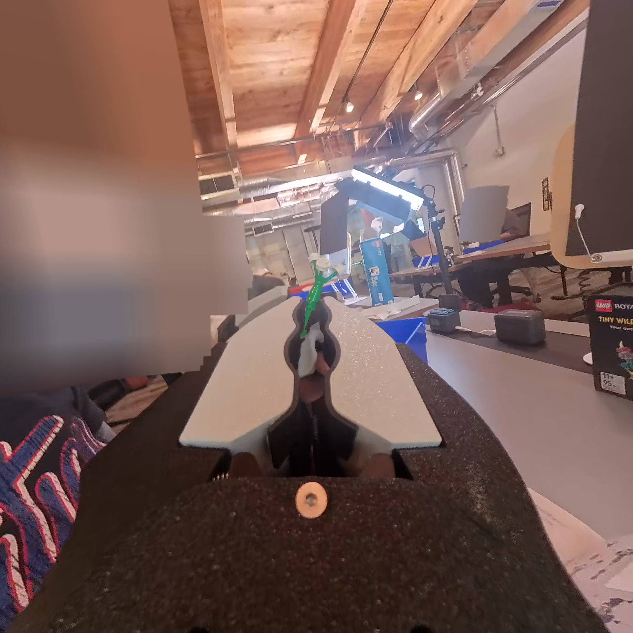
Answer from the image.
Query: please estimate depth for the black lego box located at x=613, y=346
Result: It's 32.6 cm away.
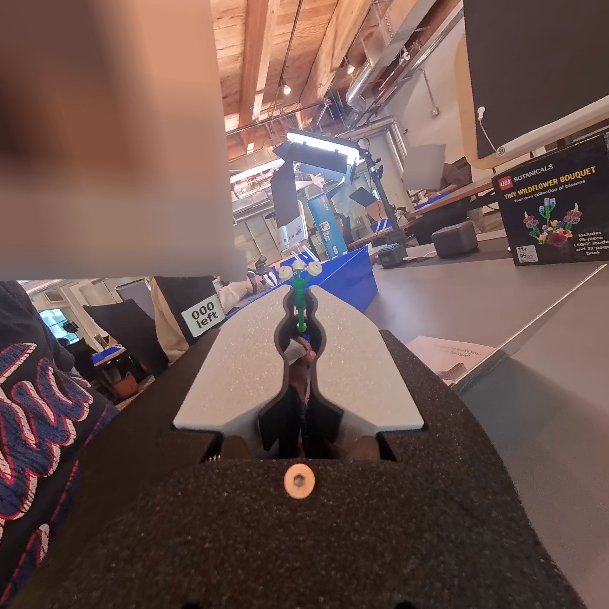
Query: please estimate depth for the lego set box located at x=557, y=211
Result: It's 30.6 cm away.
